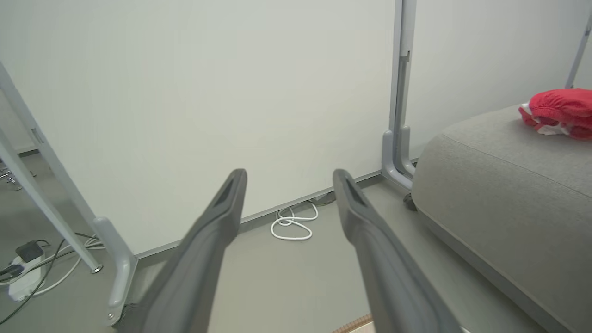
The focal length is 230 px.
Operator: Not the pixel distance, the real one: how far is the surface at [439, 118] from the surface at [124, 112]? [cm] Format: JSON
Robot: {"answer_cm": 107.4}
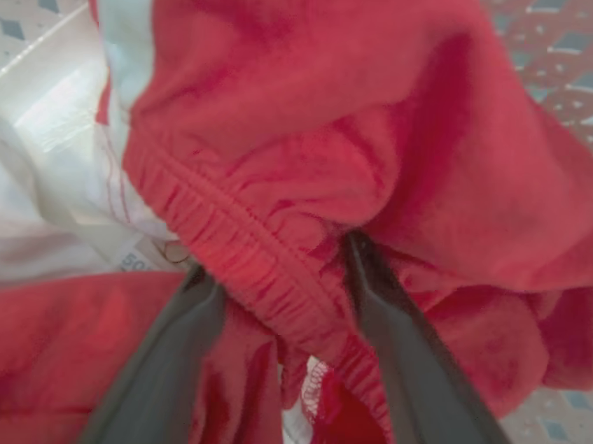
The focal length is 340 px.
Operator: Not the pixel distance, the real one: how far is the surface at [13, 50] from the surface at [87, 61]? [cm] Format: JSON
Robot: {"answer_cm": 2.3}
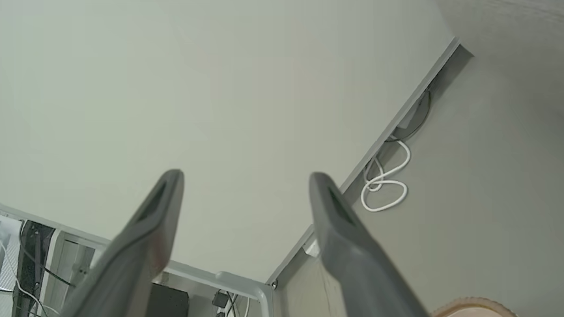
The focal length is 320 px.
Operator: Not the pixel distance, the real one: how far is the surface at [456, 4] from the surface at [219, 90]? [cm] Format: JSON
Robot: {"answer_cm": 48.9}
